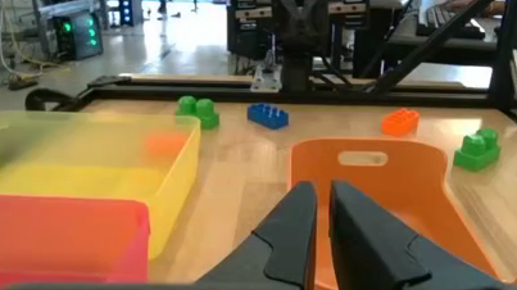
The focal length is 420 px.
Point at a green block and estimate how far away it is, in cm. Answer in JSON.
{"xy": [476, 155], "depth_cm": 50.9}
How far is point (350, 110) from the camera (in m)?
0.71
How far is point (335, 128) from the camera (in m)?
0.64
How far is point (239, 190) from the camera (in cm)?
46.0
